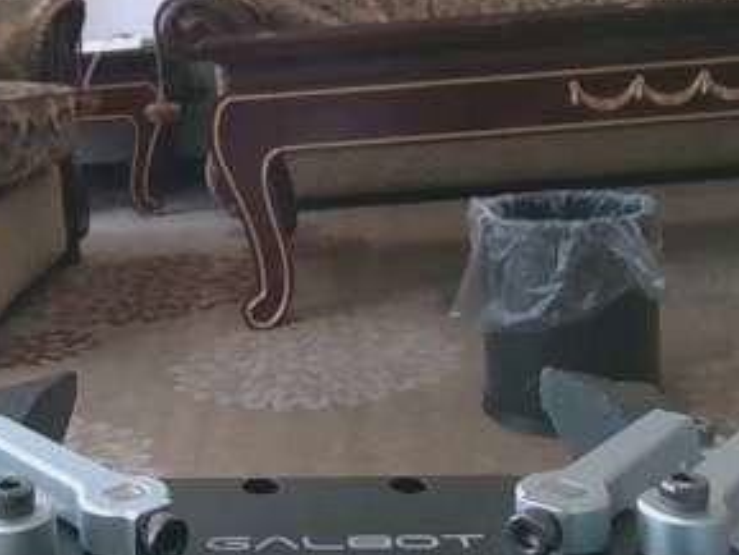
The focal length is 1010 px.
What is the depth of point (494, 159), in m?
2.788
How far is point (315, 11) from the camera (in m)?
2.947
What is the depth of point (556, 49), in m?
1.685
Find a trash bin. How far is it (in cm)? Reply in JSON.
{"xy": [566, 285], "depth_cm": 114.8}
